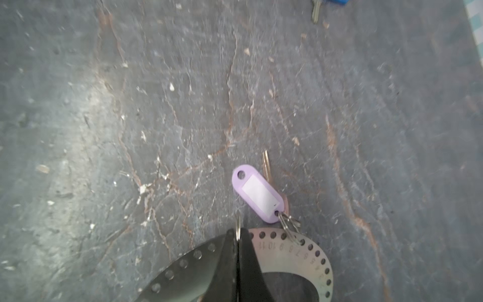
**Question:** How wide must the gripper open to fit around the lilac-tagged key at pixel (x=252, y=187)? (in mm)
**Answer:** I'd estimate 22 mm.

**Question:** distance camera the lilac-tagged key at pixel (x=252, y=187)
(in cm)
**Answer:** Around 13.2 cm.

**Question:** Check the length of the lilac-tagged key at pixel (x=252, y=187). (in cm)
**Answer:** close to 4.5 cm

